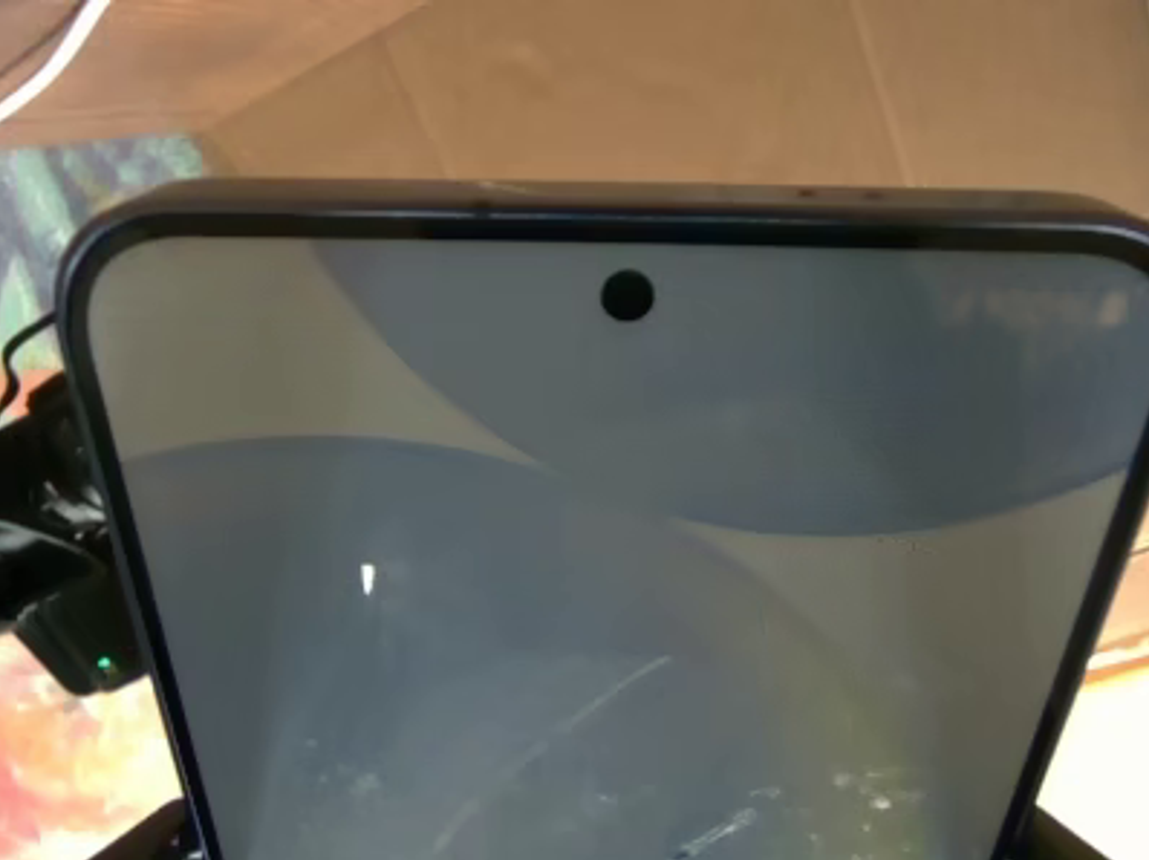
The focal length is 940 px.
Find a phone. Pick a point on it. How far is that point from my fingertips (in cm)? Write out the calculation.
Where the fingertips would meet: at (564, 852), depth ≈ 9.5 cm
Phone: at (625, 480), depth ≈ 6.9 cm
Ahead = object depth - fingertip depth = 6.9 - 9.5 = -2.6 cm
Right of the fingertips ≈ 0.5 cm
Down from the fingertips ≈ -3.7 cm
Straight-line distance = √(ahead² + right² + down²) = √((-2.6)² + 0.5² + (-3.7)²) = 4.5 cm
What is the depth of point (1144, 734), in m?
1.041
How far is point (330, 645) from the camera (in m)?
0.077
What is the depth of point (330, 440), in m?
0.068
